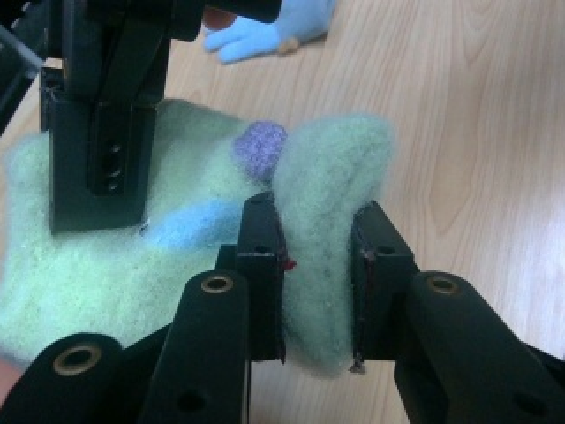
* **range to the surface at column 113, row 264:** 13.9 centimeters
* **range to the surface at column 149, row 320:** 11.7 centimeters
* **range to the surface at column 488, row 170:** 23.2 centimeters
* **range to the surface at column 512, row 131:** 23.6 centimeters
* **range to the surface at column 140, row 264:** 13.0 centimeters
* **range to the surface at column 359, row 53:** 30.0 centimeters
